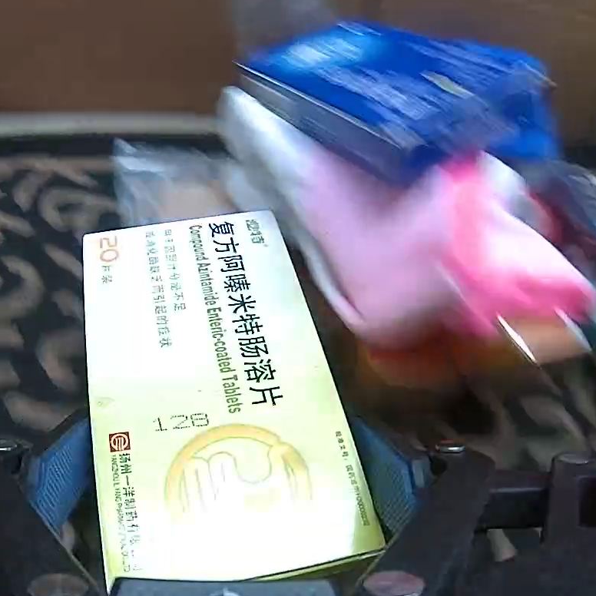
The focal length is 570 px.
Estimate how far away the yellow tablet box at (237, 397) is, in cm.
13.7
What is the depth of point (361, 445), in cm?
12.5
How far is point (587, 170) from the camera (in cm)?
31.2
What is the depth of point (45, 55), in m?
0.271
